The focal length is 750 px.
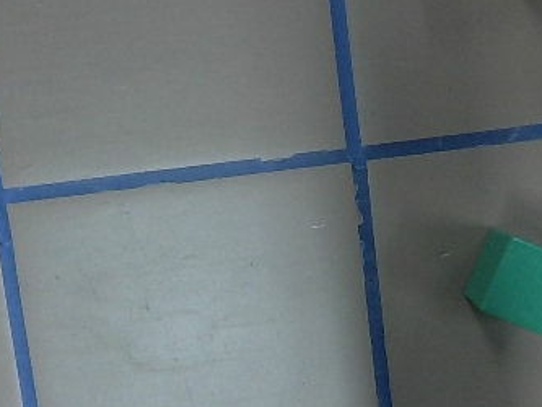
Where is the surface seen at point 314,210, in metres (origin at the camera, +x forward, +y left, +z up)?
(0.499, -0.029, -0.005)

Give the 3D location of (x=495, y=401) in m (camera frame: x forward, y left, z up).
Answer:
(0.507, -0.153, -0.135)

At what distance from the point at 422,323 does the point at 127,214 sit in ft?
0.69

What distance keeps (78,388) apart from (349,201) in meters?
0.22

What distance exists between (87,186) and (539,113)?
11.83 inches

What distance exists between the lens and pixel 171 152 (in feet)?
1.64

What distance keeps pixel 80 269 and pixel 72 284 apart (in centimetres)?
1.2

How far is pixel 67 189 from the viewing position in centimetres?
50.3

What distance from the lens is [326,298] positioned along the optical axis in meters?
0.51

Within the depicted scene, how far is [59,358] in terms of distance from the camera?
514 millimetres

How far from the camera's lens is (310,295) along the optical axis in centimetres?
50.5

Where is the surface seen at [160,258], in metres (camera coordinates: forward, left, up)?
(0.505, 0.074, -0.036)

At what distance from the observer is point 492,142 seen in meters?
0.49

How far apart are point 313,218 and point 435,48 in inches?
5.36

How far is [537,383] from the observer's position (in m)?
0.51

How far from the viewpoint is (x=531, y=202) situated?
49.5 cm

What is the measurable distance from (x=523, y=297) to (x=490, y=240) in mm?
53

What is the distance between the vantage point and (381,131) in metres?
0.49
